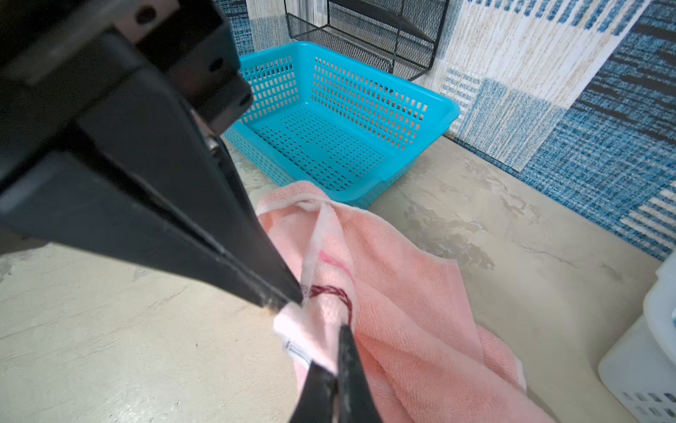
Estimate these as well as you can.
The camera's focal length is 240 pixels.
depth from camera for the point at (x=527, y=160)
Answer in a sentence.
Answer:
Seen from the camera, the point at (x=527, y=160) lies at a depth of 41.5 cm.
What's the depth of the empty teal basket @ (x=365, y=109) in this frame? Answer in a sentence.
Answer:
From where the picture was taken, the empty teal basket @ (x=365, y=109) is about 43.3 cm away.
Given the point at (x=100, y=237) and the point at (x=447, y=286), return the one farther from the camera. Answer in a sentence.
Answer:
Comparing the point at (x=100, y=237) with the point at (x=447, y=286), the object at greater depth is the point at (x=447, y=286).
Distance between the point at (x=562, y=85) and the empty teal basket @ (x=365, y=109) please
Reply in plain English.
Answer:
Straight-line distance, the point at (x=562, y=85) to the empty teal basket @ (x=365, y=109): 28.7 cm.
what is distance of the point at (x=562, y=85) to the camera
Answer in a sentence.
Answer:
From the viewpoint of this photo, the point at (x=562, y=85) is 34.4 cm away.
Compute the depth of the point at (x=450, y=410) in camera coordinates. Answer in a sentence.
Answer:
Along the camera's viewing axis, the point at (x=450, y=410) is 17.5 cm out.
